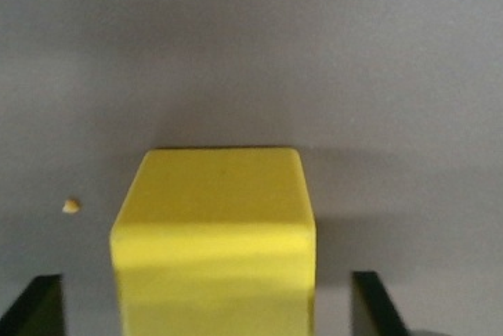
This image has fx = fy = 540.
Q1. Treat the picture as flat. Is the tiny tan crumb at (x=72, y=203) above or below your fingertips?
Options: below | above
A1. above

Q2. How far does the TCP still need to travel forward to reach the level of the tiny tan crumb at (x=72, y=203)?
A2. 2.3cm.

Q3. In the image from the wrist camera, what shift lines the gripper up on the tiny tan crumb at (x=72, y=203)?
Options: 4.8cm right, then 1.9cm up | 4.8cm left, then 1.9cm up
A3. 4.8cm left, then 1.9cm up

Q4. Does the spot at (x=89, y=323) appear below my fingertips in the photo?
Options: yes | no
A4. yes

